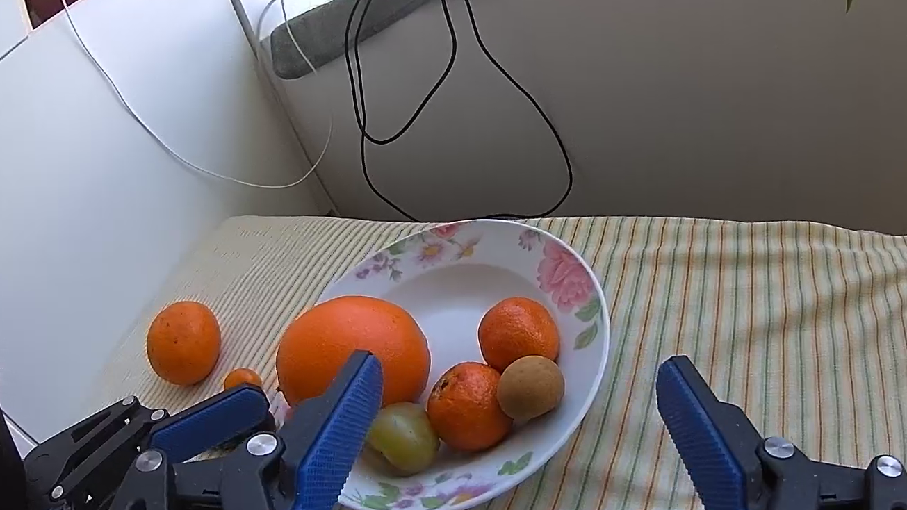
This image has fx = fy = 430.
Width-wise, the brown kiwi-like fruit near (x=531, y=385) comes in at 27 millimeters.
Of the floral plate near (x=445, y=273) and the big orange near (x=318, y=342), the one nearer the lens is the big orange.
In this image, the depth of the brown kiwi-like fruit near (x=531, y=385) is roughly 162 millimeters.
